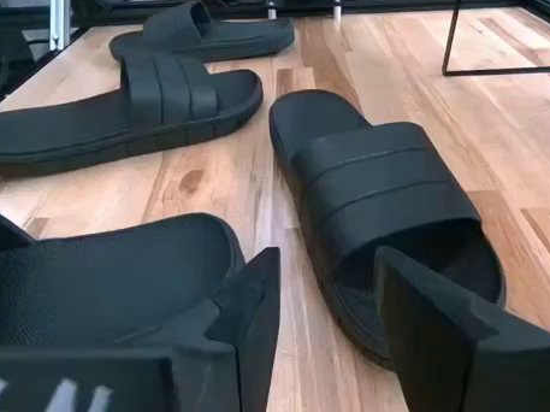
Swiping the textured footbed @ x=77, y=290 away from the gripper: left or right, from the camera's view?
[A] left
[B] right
A
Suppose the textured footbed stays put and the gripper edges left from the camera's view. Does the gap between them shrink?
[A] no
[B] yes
B
